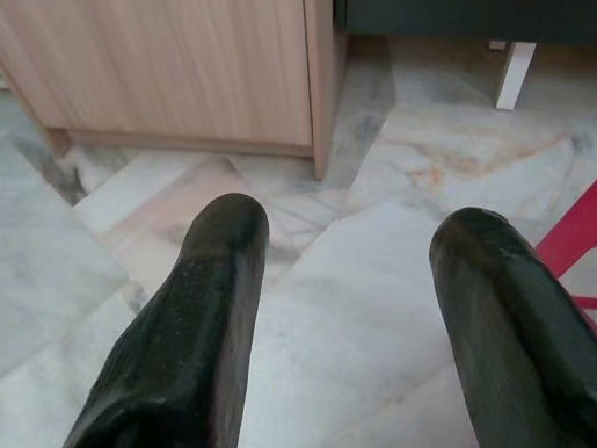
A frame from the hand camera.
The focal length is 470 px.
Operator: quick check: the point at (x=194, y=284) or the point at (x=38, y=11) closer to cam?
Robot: The point at (x=194, y=284).
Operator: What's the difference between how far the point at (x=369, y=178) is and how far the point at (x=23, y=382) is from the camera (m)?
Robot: 0.184 metres.
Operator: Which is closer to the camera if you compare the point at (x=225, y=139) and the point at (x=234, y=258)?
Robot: The point at (x=234, y=258).
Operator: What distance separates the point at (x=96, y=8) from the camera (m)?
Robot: 0.674 metres.
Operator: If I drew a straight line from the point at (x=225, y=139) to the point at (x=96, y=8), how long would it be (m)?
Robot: 0.286 metres.
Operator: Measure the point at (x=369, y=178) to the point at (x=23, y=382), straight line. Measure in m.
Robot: 0.647 metres.
